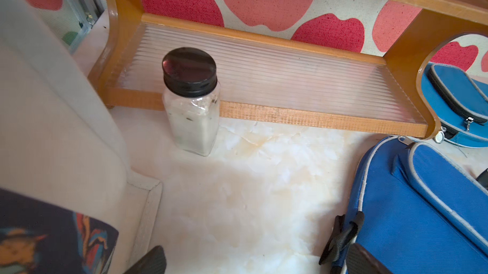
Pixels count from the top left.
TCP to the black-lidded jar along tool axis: 87 mm
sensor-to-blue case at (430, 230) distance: 186 mm
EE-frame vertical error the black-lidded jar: up by 57 mm
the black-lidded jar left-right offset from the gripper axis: left by 51 mm
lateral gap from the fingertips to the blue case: right by 185 mm
